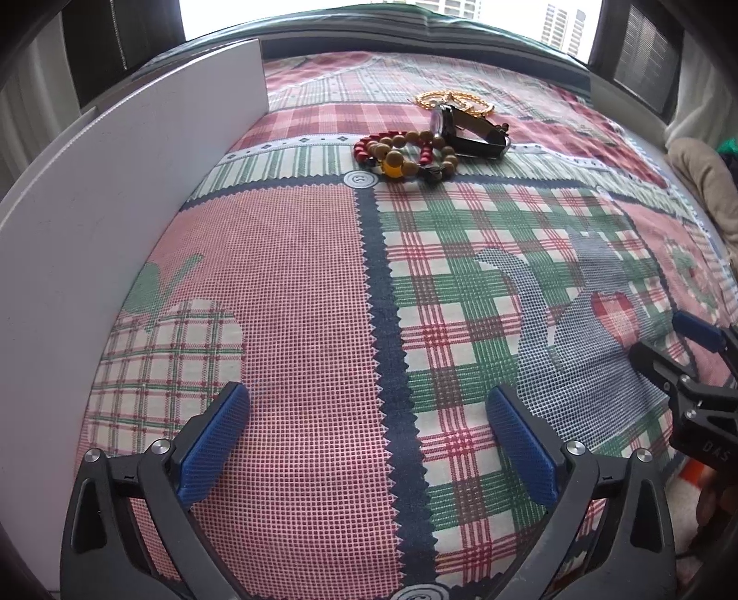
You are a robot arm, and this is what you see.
| range to point (x=500, y=116) | 271 mm |
| depth to point (x=549, y=442) | 65 mm |
| black watch visible | yes |
